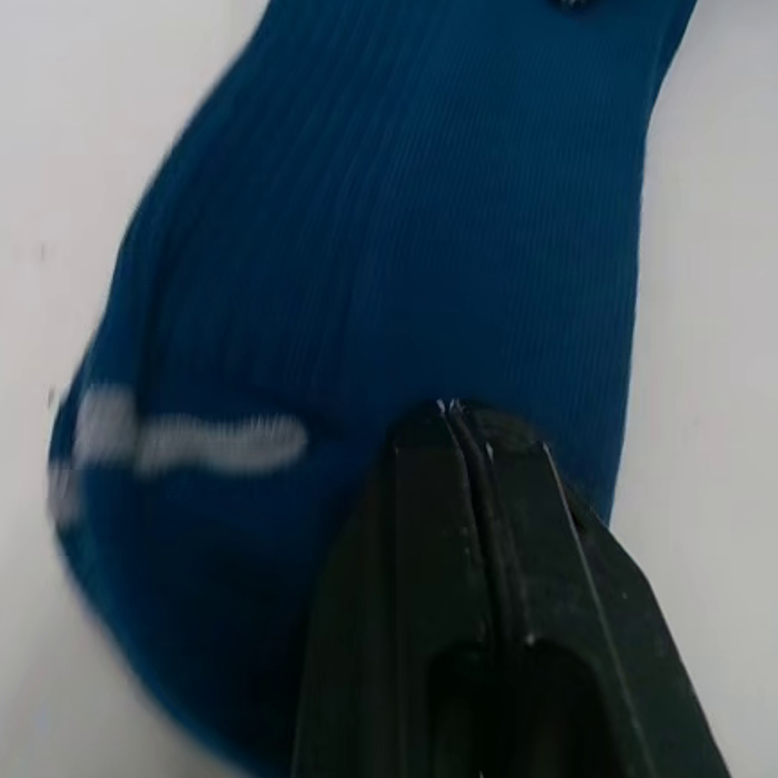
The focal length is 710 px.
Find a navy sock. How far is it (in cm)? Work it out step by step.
Pixel: (391, 219)
Opposite edges: (113, 281), (627, 378)
Size in the image = √((627 - 113)² + (378 - 281)²) = 523 px
True size ≈ 7.7 cm
Depth = focal length · true size / size in the image = 710 · 7.7 / 523 = 10.5 cm
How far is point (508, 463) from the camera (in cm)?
7.1
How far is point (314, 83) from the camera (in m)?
0.12
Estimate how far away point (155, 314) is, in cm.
9.7
